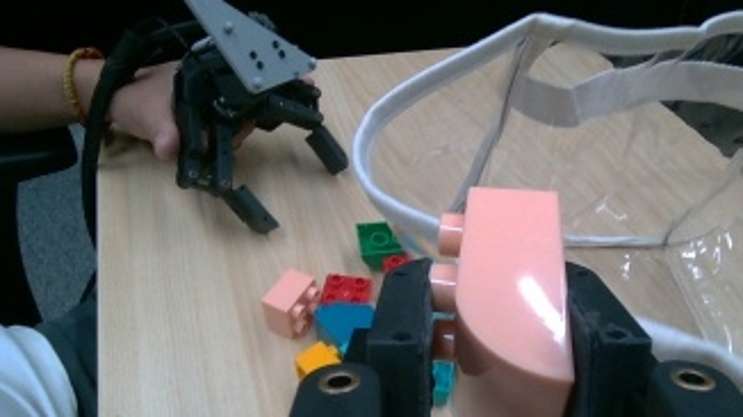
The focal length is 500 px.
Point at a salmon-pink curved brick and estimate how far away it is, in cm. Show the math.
Pixel: (290, 301)
Endpoints: (279, 334), (300, 271)
Size in pixels = sqrt((300 - 279)**2 + (334 - 271)**2) = 66 px
True size ~ 4.3 cm
Distance from the camera = focal length * true size / size in pixels = 500 * 4.3 / 66 = 32.6 cm
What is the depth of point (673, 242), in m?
0.44
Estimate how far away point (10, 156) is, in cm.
38.6
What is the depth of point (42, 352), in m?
0.35
